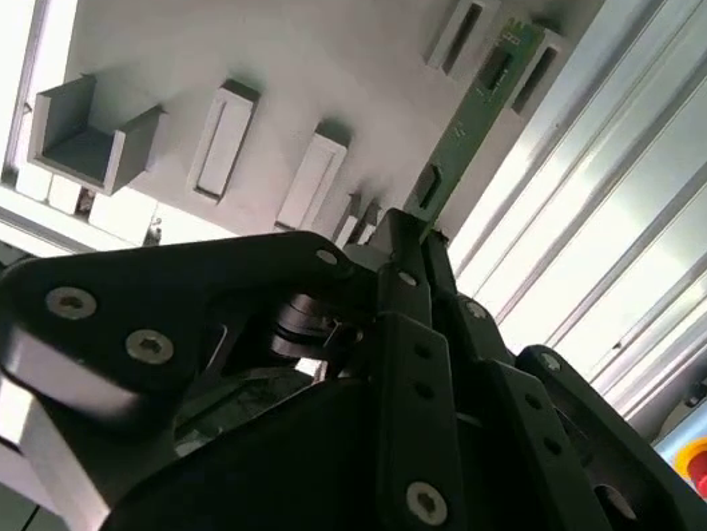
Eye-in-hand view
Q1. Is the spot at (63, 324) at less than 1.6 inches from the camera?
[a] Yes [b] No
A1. b

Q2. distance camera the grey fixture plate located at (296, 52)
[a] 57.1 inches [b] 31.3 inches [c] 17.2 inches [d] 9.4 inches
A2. d

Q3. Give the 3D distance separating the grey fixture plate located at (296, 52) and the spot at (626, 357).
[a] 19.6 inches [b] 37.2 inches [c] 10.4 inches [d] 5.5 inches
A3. c

